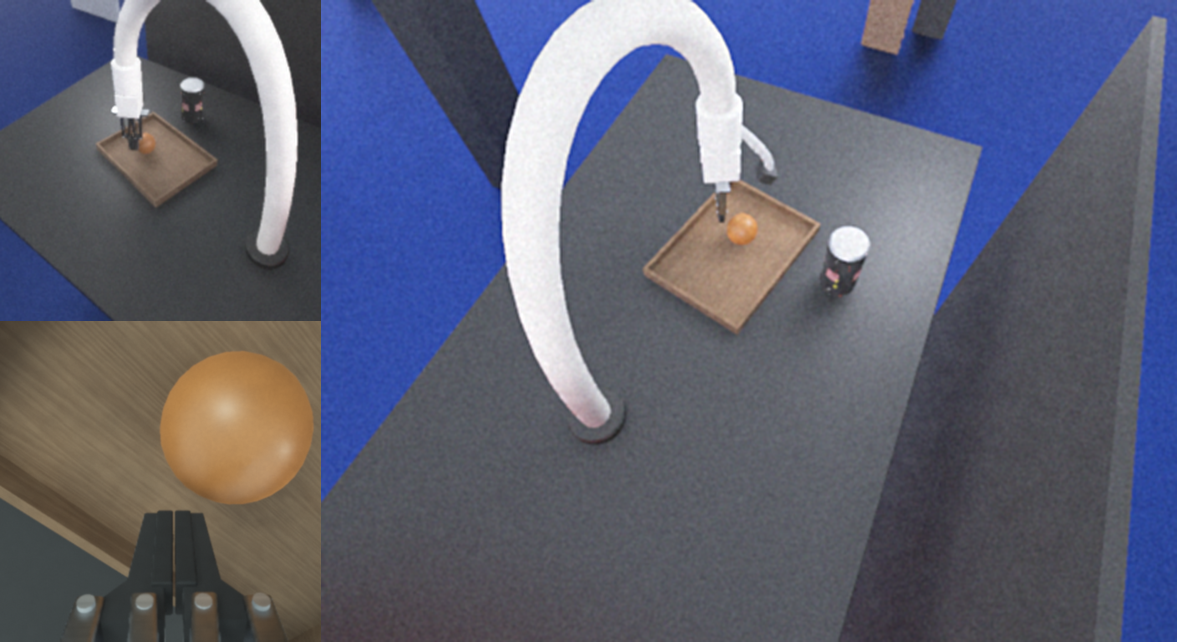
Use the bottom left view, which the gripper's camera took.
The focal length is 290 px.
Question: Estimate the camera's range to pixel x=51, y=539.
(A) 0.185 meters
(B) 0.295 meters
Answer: (A)

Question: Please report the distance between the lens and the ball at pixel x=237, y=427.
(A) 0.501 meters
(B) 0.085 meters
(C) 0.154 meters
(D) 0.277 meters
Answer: (B)

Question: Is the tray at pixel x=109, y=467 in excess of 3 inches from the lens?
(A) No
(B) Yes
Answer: (B)

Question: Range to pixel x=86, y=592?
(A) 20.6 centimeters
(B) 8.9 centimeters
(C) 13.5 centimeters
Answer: (A)

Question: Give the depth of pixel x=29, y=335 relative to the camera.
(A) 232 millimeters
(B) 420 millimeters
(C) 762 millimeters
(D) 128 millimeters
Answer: (D)

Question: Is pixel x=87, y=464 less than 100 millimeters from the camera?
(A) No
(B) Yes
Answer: (A)

